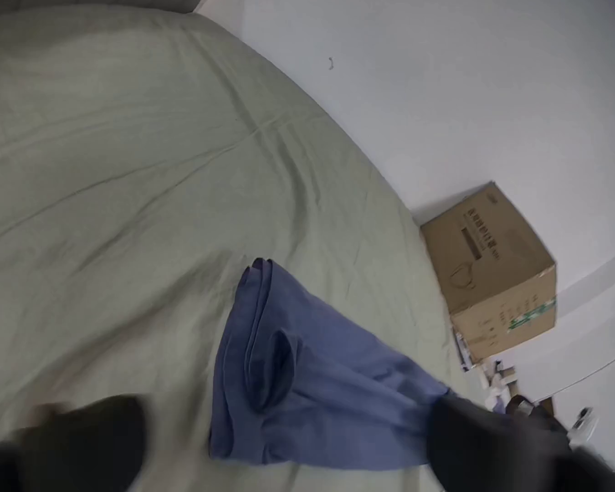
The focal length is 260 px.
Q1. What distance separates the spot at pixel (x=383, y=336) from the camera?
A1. Around 37.0 cm

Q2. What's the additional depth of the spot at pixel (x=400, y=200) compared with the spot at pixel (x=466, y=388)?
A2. Around 49.6 cm

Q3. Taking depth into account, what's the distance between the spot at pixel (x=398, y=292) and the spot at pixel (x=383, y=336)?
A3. Around 17.2 cm

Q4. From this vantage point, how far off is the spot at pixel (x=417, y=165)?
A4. Around 115.1 cm

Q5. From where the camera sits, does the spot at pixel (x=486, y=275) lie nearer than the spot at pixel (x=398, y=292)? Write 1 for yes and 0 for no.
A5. 0

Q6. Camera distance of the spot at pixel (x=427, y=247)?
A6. Around 122.7 cm

